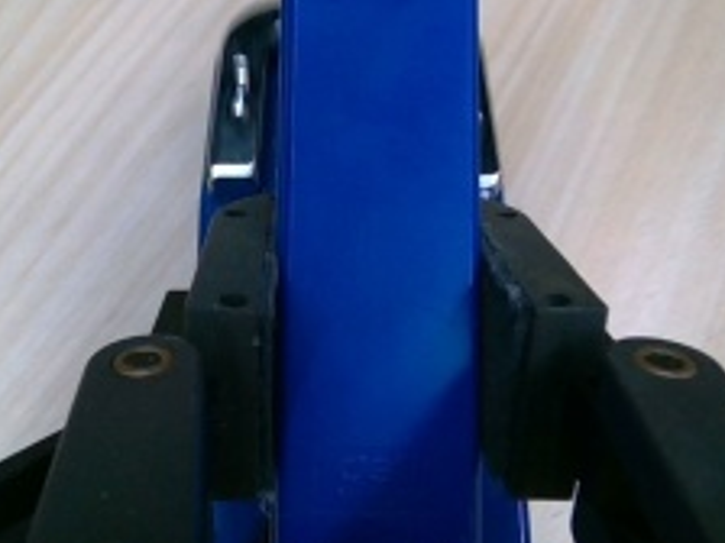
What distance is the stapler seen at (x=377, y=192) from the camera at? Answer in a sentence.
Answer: From the viewpoint of this photo, the stapler seen at (x=377, y=192) is 0.087 m away.
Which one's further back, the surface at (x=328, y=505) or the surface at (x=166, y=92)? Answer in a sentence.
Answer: Between the surface at (x=166, y=92) and the surface at (x=328, y=505), the one that lies farther from the camera is the surface at (x=166, y=92).
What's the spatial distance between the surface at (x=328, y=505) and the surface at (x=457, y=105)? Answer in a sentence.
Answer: Taking depth into account, the surface at (x=328, y=505) and the surface at (x=457, y=105) are 0.052 m apart.
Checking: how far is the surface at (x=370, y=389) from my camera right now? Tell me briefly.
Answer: The surface at (x=370, y=389) is at a depth of 0.086 m.
